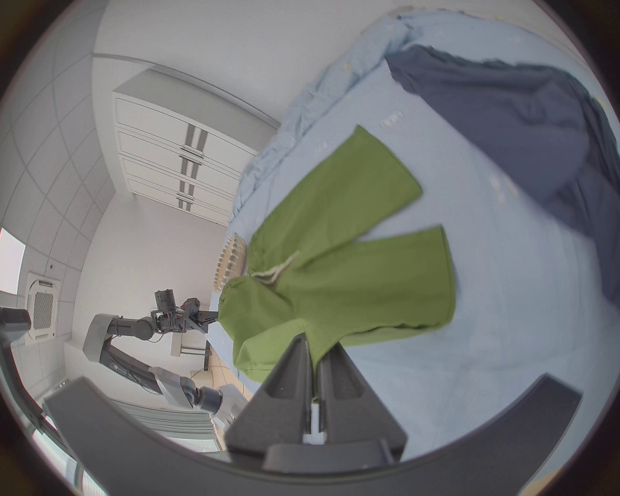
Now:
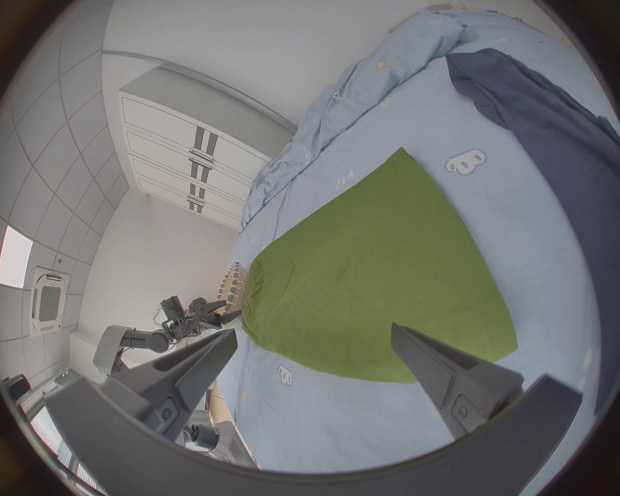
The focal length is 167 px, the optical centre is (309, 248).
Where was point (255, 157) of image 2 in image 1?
[243, 151]
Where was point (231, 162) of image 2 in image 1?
[220, 157]
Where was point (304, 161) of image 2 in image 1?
[289, 146]
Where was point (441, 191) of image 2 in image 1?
[377, 138]
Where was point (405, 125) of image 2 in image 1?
[360, 107]
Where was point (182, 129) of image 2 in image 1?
[174, 126]
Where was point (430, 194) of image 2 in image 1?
[370, 141]
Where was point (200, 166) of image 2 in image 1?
[190, 162]
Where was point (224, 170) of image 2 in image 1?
[214, 166]
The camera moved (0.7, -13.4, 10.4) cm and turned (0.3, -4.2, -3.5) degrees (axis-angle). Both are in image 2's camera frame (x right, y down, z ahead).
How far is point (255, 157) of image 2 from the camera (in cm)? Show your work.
Match in image 1: (243, 151)
Lens distortion: too large to triangulate
Depth ≈ 120.7 cm
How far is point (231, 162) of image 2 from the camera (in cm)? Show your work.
Match in image 1: (220, 157)
Lens distortion: too large to triangulate
Depth ≈ 127.0 cm
